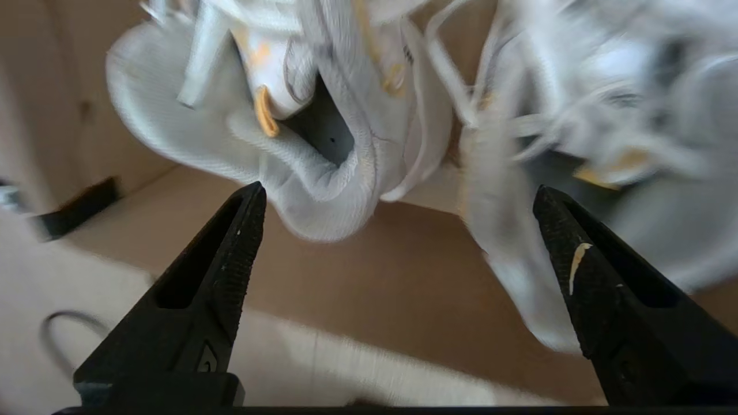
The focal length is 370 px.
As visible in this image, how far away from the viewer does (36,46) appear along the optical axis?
180mm

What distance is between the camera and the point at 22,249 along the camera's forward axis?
0.467 m

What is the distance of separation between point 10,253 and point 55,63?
445 mm

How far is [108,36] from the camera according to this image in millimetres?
210

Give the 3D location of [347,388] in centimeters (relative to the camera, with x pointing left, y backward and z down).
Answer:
(2.6, -41.3, 20.1)

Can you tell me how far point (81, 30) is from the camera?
19.7 centimetres

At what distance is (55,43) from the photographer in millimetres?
187

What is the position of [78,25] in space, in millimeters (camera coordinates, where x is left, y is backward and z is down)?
(156, -195, -98)

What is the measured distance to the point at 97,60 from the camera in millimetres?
209

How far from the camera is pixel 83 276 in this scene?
464mm

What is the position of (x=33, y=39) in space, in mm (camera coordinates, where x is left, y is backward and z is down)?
(164, -179, -83)

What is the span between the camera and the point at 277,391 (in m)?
0.468

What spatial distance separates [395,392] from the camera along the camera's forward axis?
1.281 ft
